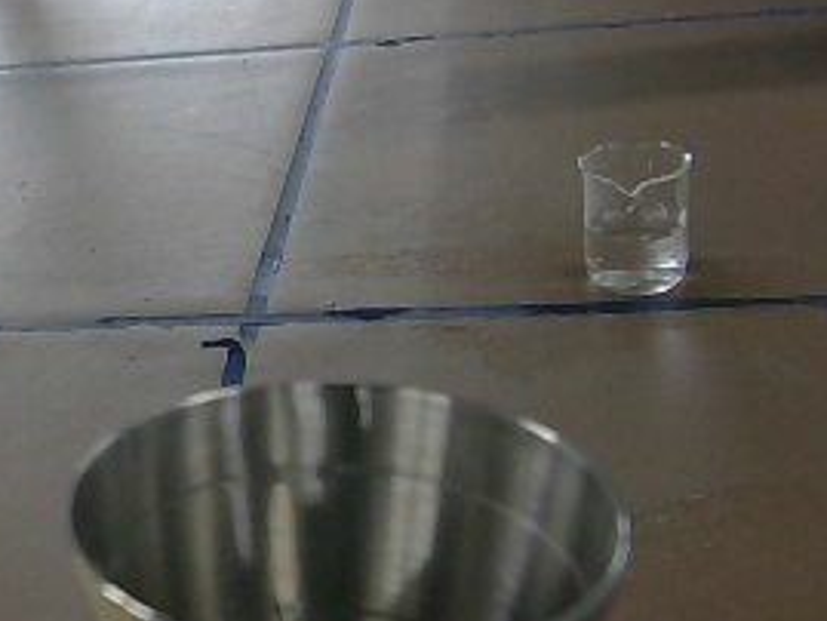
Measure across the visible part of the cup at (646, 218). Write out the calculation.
Actual size ≈ 4.5 cm
Edges: (585, 218), (687, 218)
Size in the image = 687 - 585 = 102 px
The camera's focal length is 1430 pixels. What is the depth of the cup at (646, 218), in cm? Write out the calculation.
Depth = focal length × actual size / size in the image = 1430 × 4.5 / 102 = 63.1 cm
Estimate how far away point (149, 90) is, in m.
1.010
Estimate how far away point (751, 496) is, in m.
0.518
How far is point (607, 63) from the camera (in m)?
0.934
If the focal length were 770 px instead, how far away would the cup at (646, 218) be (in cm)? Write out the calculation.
Depth = focal length × actual size / size in the image = 770 × 4.5 / 102 = 34.0 cm
